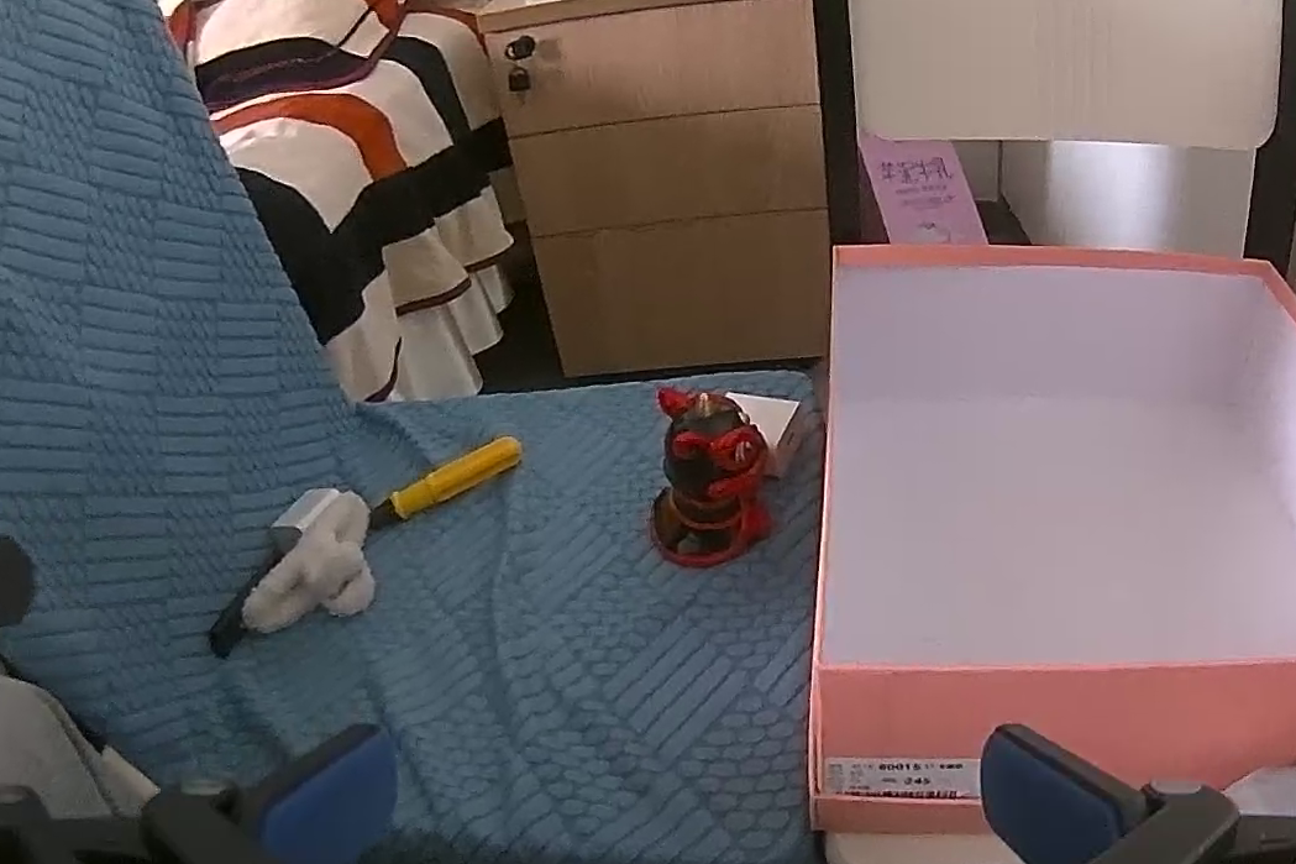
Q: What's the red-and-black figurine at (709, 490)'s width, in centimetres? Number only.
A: 5.7
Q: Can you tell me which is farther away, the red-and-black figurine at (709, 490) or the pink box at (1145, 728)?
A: red-and-black figurine
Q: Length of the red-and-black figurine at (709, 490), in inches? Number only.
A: 4.1
